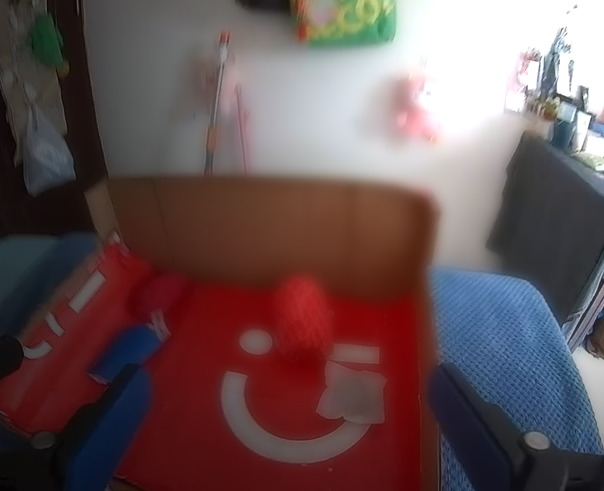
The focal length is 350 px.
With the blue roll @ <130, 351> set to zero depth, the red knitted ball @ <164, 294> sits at 5.8 centimeters.
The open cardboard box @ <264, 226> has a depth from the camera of 35.5 centimeters.
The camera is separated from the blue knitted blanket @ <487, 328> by 34.3 centimeters.
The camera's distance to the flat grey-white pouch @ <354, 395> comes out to 27.4 centimeters.
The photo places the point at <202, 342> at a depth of 33.1 centimeters.
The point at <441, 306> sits 37.6 centimeters from the camera.
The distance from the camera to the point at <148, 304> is 34.7 centimeters.
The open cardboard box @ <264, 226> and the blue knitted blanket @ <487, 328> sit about 26.8 centimeters from each other.
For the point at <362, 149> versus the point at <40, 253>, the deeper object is the point at <362, 149>.
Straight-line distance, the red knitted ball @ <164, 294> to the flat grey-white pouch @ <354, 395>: 22.4 centimeters.
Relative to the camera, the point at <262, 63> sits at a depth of 117.2 centimeters.
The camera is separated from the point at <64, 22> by 100.5 centimeters.
